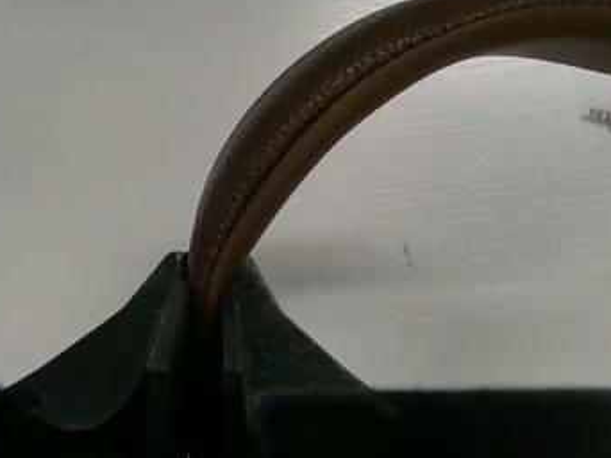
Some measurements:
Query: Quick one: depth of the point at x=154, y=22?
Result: Approximately 33.3 cm
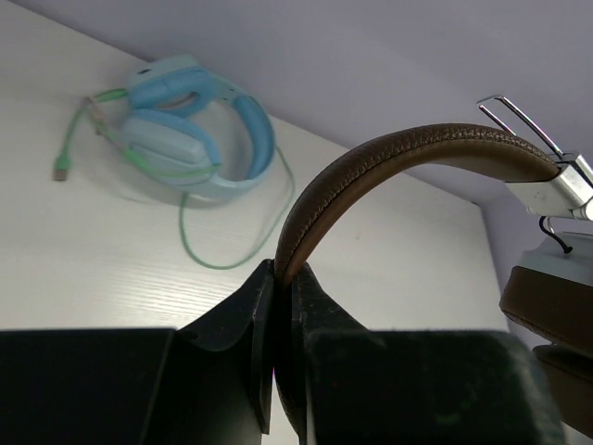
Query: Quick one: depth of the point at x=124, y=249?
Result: Approximately 41.7 cm
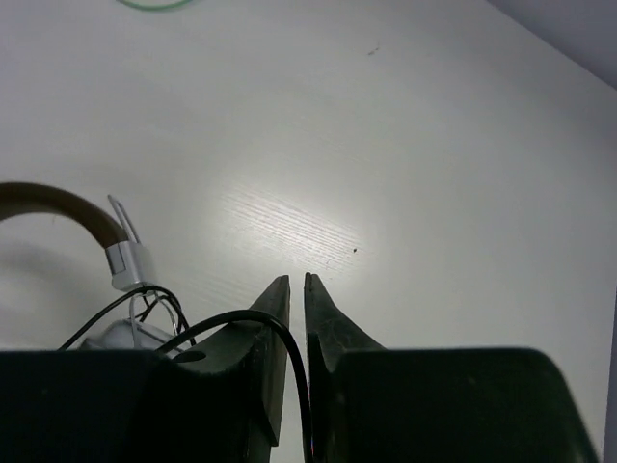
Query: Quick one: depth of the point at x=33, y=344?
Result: Approximately 29.7 cm
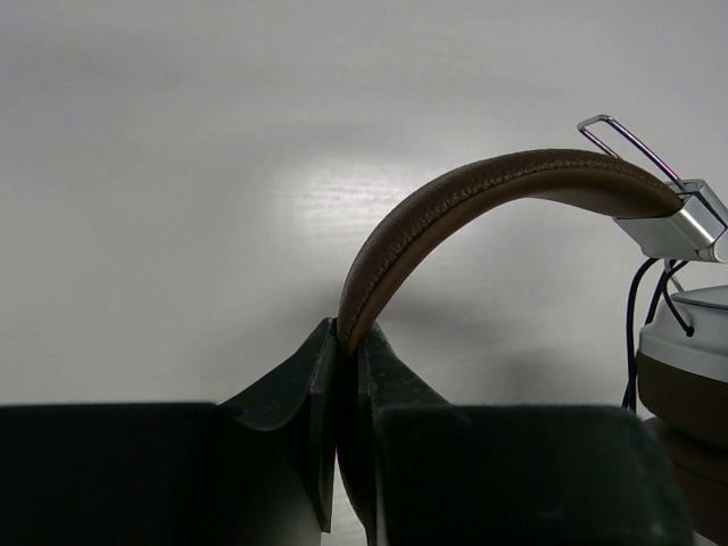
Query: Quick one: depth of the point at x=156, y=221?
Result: Approximately 21.7 cm
